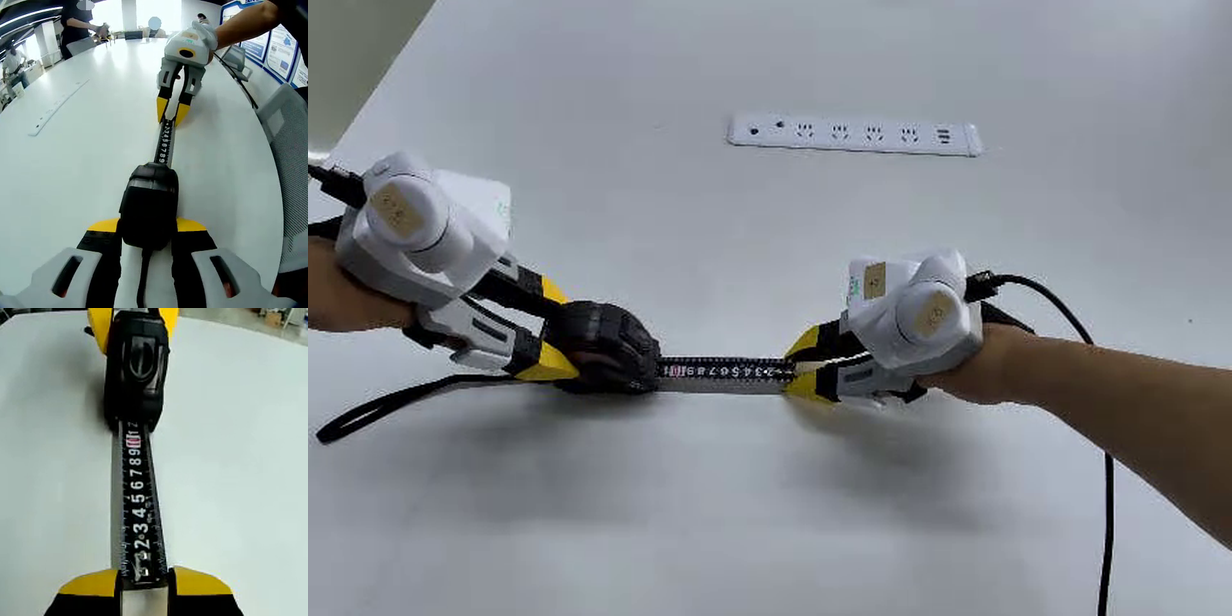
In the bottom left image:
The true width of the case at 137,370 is five centimetres.
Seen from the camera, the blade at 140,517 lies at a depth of fourteen centimetres.
